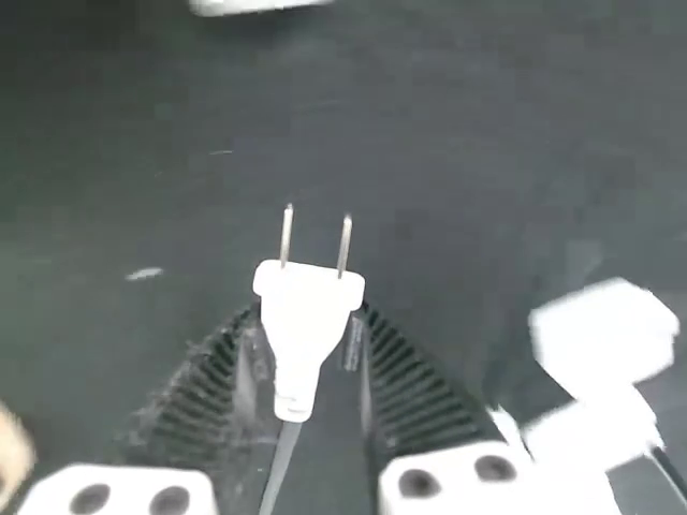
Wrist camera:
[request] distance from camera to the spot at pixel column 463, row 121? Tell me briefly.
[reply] 17.4 cm, roughly.
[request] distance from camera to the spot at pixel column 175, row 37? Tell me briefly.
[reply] 14.3 cm, roughly.
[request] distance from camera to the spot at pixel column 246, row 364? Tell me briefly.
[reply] 10.3 cm, roughly.
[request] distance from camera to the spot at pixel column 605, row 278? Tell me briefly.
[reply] 21.5 cm, roughly.
